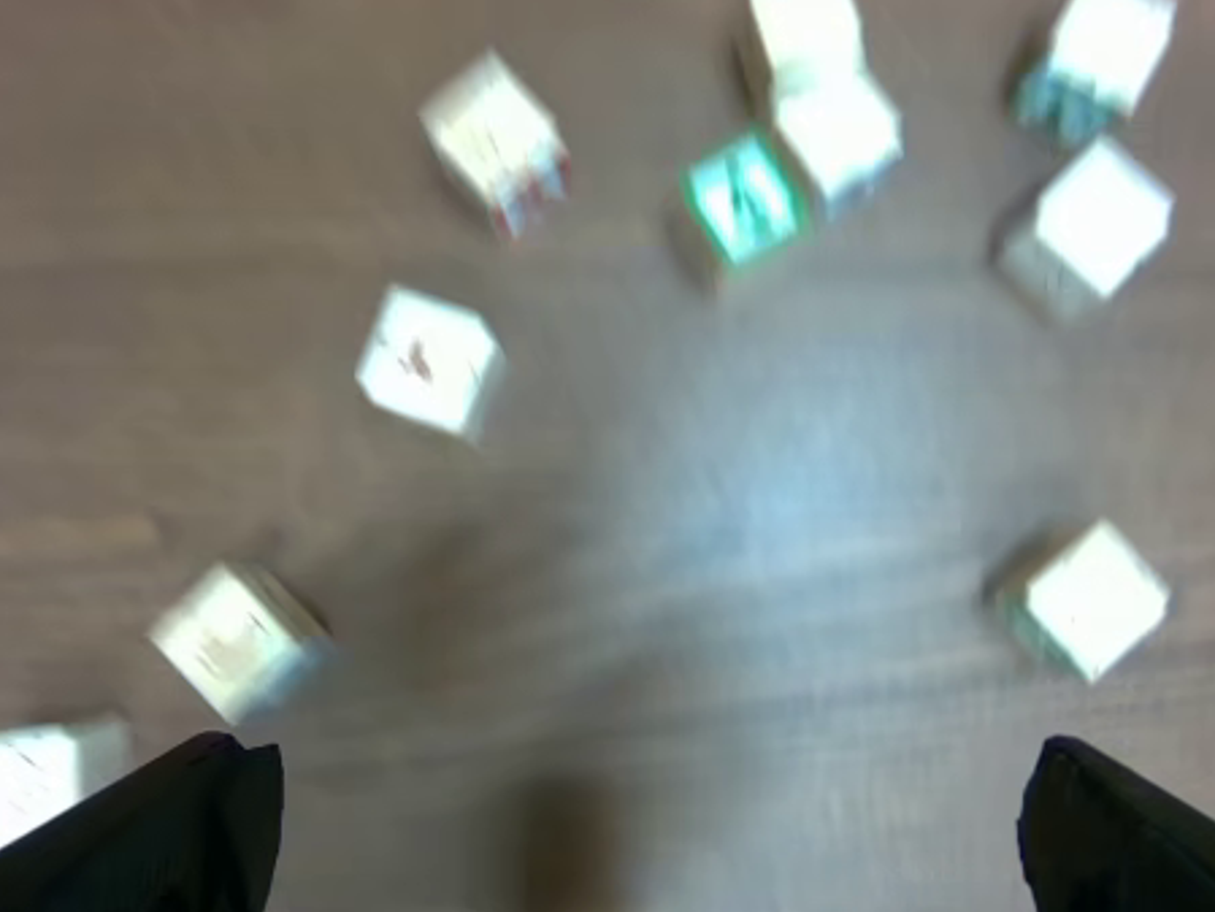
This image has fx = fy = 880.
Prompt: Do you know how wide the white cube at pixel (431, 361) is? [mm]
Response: Approximately 37 millimetres

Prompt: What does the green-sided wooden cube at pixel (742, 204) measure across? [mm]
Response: Approximately 32 millimetres

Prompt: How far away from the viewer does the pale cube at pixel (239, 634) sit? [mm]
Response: Approximately 246 millimetres

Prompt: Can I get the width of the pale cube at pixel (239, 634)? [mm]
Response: Approximately 39 millimetres

